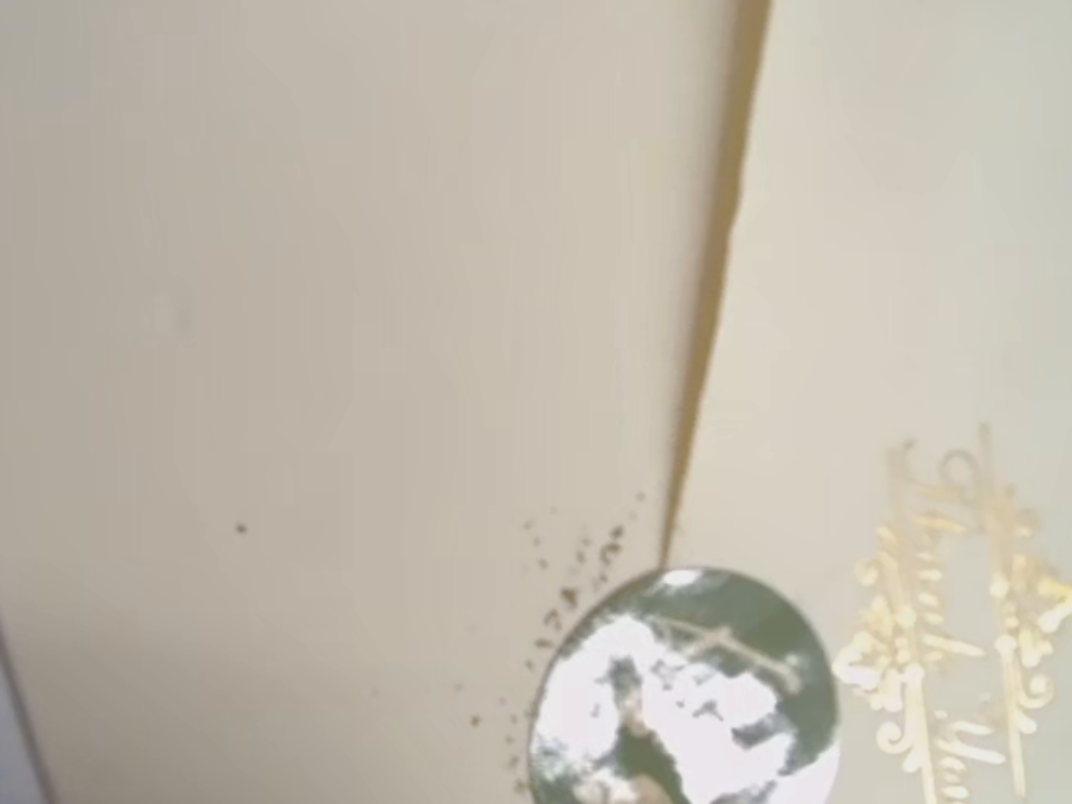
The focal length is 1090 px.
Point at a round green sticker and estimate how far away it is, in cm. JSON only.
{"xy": [687, 692], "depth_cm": 10.4}
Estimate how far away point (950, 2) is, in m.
0.097
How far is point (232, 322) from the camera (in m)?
0.092
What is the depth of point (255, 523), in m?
0.095
